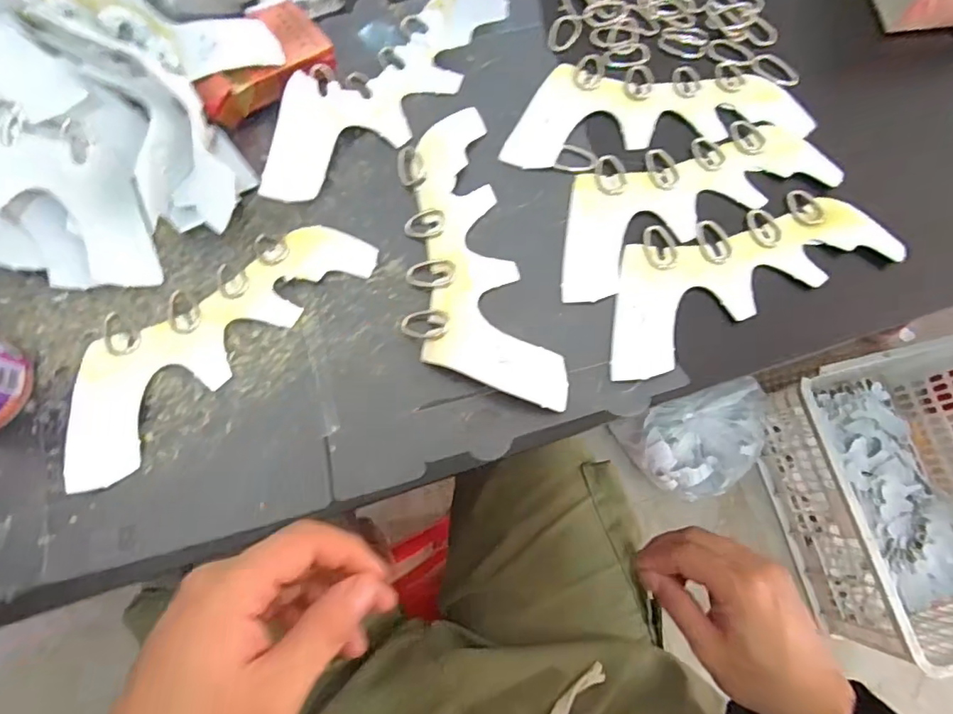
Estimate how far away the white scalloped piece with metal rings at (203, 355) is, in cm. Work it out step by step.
Opposite edges: (65, 488), (362, 240)
Real size: about 24.4 cm
Size in the image = sqrt((362 - 65)^2 + (488 - 240)^2) = 387 px
Focal length: about 540 px
Distance from the camera = focal length * real size / size in the image = 540 * 24.4 / 387 = 34.0 cm
